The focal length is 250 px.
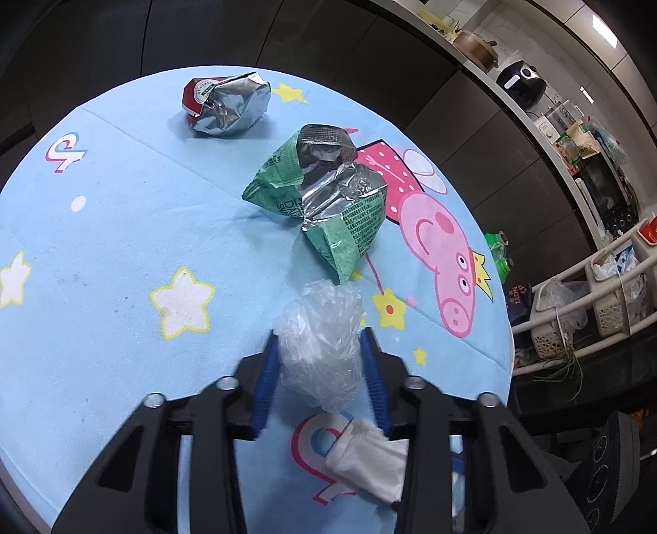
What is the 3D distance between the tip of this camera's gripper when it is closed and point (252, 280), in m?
0.054

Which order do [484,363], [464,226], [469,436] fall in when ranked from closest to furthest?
[469,436] < [484,363] < [464,226]

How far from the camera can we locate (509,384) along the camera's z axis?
208mm

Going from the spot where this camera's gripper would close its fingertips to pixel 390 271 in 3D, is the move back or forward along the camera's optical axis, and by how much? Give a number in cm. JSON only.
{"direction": "forward", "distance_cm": 6.1}

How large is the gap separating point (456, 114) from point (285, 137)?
131.9 cm

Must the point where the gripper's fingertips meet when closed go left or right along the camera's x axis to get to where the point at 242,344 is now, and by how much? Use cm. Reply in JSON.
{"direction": "left", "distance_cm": 4.2}

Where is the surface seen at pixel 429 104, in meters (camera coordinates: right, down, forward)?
(0.607, -0.970, 1.093)

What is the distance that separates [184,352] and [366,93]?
1.150m

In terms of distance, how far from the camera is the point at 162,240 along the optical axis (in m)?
0.128

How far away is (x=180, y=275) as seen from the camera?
0.413ft

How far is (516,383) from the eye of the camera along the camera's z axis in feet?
2.465

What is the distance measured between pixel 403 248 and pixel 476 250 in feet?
0.428

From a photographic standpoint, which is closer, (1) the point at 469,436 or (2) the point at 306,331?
(1) the point at 469,436

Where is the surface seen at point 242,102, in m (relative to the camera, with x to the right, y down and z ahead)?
(-0.062, -0.136, 0.156)

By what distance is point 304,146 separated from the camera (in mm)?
140

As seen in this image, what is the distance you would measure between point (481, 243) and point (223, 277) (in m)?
0.303

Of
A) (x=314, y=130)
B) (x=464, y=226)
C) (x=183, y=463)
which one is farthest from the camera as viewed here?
(x=464, y=226)

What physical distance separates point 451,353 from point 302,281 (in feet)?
0.457

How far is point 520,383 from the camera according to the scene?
730 mm

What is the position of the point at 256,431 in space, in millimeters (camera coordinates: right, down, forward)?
(-20, 48, 66)

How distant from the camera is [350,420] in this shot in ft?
0.436

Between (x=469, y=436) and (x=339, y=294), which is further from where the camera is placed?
(x=339, y=294)

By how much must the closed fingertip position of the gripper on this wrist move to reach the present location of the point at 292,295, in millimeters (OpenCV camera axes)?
(-17, -23, 20)

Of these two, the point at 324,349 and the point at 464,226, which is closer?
the point at 324,349

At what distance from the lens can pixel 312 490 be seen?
0.346 feet

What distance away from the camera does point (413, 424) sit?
6.1 centimetres

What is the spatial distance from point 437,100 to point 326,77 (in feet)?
2.477
